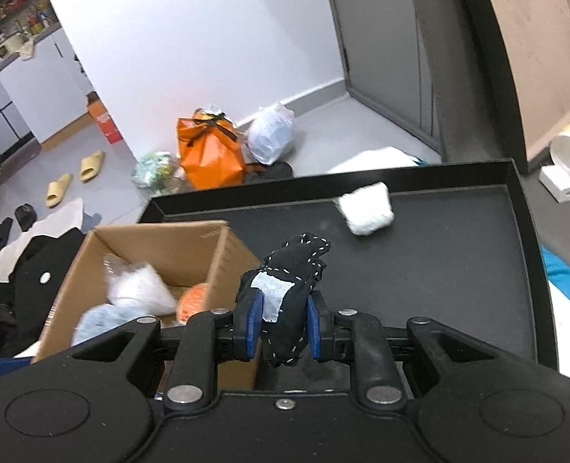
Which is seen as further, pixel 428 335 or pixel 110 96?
pixel 110 96

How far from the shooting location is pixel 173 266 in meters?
0.293

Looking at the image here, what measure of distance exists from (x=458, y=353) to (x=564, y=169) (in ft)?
1.387

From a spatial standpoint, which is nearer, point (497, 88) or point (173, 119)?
point (497, 88)

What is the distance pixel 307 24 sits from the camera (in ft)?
3.710

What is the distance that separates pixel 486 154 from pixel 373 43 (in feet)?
2.847

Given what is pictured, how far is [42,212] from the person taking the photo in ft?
4.801

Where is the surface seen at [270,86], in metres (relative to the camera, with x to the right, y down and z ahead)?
(-0.058, -0.566, 1.244)

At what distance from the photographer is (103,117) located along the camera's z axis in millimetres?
1570

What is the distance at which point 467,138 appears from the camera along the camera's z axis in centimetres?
37.4

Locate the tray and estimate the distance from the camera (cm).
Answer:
[458, 270], 25.8 cm

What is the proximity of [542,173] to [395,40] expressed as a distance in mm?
820

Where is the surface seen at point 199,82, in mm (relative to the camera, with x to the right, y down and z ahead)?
(-309, -533, 1111)

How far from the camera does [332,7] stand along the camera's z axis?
111.1cm

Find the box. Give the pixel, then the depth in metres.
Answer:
(158, 238), 0.271 metres

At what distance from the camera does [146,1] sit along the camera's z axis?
0.839 meters

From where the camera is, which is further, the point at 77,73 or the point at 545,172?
the point at 77,73

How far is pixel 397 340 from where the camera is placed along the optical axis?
90 mm

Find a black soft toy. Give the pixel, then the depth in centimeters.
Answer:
(299, 266), 14.3 centimeters

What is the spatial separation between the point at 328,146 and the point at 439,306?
3.370 ft
